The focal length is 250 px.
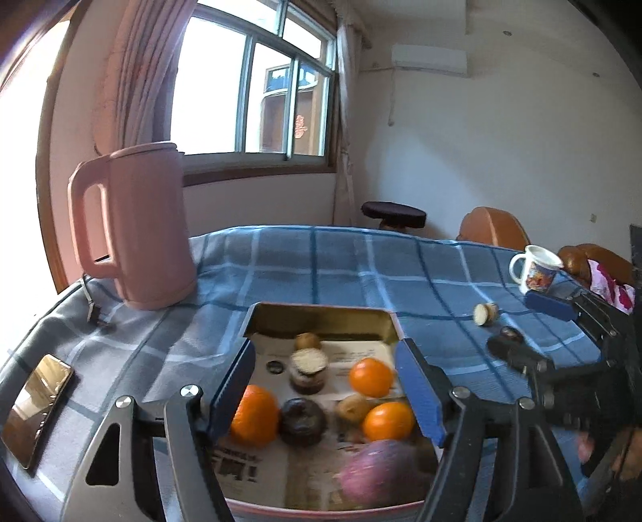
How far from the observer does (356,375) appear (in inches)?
7.83

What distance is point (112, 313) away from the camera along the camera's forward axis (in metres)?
0.262

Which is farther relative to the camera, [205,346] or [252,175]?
[252,175]

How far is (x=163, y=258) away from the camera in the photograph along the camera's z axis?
0.292 meters

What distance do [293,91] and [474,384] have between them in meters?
2.039

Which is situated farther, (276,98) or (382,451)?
(276,98)

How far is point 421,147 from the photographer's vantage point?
215.0 cm

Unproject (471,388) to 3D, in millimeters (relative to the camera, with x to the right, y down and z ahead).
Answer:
(156, 117, 208)

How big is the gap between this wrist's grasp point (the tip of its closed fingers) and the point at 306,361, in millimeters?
85

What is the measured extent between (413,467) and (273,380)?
0.148m

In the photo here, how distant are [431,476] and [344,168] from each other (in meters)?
2.525

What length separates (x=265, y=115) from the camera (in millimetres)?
1427

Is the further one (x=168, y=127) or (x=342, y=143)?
(x=342, y=143)

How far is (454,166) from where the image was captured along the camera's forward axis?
2067mm

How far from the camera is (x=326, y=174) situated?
7.297 ft

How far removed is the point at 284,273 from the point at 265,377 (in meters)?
0.207

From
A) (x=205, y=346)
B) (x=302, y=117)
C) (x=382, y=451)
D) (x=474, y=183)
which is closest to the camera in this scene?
(x=382, y=451)

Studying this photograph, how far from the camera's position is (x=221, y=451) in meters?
0.136

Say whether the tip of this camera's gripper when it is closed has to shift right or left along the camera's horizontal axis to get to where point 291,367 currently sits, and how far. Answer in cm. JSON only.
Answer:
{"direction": "left", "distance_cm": 2.8}

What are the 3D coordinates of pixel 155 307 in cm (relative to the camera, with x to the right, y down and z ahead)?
(-23.8, 4.3, 29.1)

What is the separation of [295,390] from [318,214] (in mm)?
2191

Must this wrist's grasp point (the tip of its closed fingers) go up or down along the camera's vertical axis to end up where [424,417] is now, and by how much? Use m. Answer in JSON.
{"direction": "down", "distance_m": 0.020}

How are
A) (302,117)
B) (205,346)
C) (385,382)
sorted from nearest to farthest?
(385,382)
(205,346)
(302,117)

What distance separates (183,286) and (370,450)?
325 millimetres

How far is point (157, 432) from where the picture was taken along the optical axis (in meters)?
0.062

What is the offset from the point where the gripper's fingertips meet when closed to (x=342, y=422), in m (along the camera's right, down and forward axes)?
(0.016, 0.086, 0.049)

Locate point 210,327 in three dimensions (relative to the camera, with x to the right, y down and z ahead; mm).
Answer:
(-136, 61, 273)
